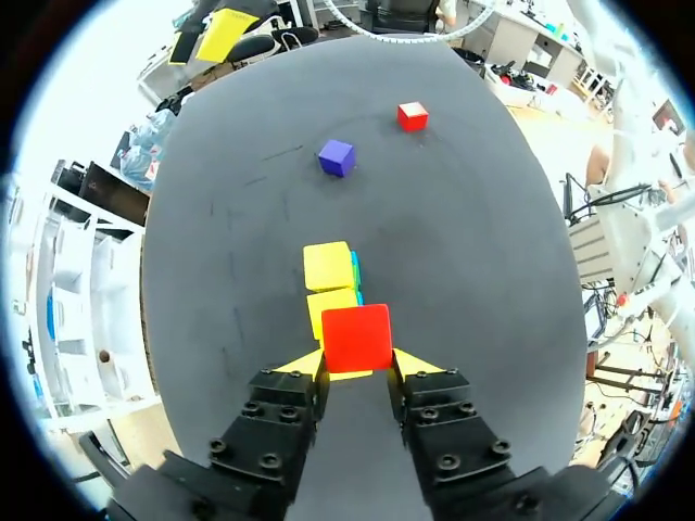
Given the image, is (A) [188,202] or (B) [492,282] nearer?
(B) [492,282]

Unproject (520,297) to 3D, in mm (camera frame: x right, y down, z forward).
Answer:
(192, 39, 219)

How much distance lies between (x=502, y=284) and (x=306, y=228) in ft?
0.77

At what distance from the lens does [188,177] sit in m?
0.29

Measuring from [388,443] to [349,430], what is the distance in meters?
0.05

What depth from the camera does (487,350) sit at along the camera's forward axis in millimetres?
212

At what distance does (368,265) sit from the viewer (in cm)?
24.0

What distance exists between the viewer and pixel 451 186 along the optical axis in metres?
0.25

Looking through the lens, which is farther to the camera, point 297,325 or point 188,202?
point 188,202

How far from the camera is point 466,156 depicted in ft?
0.84

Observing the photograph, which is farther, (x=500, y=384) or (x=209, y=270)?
(x=209, y=270)

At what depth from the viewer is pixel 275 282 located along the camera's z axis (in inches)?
9.61

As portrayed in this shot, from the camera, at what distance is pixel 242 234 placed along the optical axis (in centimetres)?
25.9

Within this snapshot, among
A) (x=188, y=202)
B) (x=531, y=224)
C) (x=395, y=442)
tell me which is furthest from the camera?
(x=188, y=202)

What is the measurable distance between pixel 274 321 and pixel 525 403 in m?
0.33

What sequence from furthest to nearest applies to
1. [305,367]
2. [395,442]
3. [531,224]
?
[531,224] > [395,442] > [305,367]

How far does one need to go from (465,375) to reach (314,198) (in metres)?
0.27

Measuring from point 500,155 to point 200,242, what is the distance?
442mm

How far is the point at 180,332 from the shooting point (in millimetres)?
240

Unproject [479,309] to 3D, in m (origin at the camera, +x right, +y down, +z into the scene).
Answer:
(0.133, 0.049, 0.222)

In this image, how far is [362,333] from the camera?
0.337 ft

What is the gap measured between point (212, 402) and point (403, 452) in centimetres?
25.1

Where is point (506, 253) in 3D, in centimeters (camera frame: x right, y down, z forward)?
(17.6, -1.4, 23.0)
